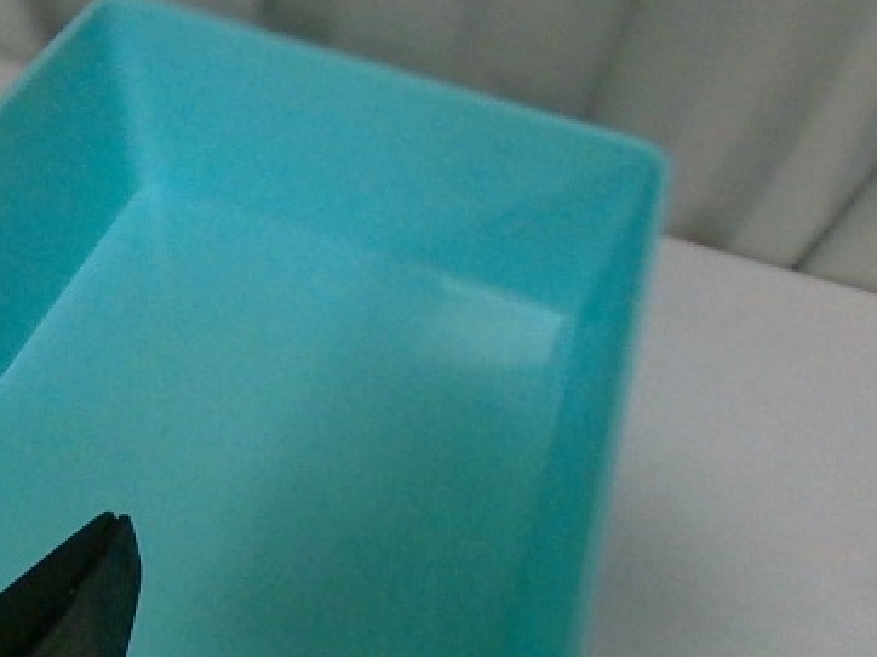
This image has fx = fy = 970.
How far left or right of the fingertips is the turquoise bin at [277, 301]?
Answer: left 7.4 cm
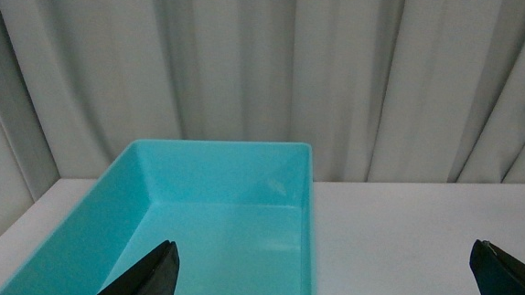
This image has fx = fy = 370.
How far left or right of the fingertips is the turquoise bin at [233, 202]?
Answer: left 8.4 cm
